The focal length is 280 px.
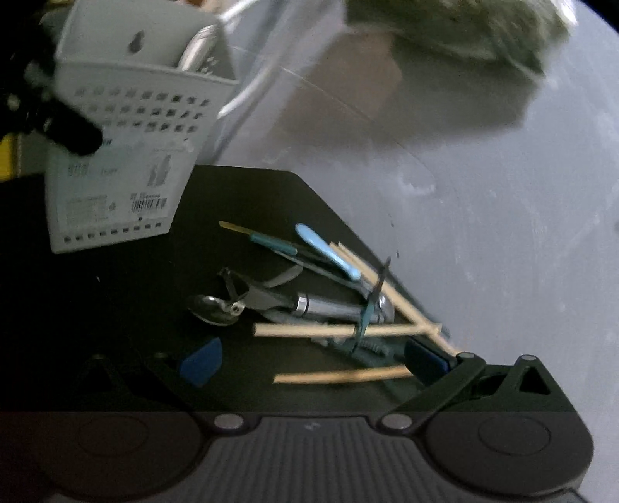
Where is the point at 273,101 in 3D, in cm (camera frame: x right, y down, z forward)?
(-7.3, -30.7, 46.5)

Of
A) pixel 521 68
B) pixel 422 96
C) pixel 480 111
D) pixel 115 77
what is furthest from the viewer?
pixel 422 96

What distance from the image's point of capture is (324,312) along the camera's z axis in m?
0.24

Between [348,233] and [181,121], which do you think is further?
[348,233]

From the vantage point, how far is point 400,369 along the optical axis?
241mm

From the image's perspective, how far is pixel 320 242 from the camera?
31.6 centimetres

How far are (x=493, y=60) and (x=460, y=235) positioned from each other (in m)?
0.23

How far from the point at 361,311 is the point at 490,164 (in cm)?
23.9

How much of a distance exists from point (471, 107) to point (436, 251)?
19.8cm

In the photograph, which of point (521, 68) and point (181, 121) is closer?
point (181, 121)

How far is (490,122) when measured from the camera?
270 millimetres

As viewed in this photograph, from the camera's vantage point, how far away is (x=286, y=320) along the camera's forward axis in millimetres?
214

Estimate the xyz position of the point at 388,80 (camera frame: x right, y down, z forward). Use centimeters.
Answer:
(10.6, -26.5, 33.5)

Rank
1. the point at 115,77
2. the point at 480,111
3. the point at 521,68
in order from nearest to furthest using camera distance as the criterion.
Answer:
the point at 115,77
the point at 521,68
the point at 480,111

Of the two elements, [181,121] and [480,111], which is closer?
[181,121]

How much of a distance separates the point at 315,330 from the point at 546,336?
1.000 feet

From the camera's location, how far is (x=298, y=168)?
1.509 ft

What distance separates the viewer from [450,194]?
1.067 ft

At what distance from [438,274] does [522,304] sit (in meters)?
0.12

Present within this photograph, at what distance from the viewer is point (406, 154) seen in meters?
0.35

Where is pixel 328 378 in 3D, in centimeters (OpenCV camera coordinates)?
(1.2, 8.4, 20.5)

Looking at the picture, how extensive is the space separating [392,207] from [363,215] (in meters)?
0.05

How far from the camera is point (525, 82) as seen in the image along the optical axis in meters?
0.22
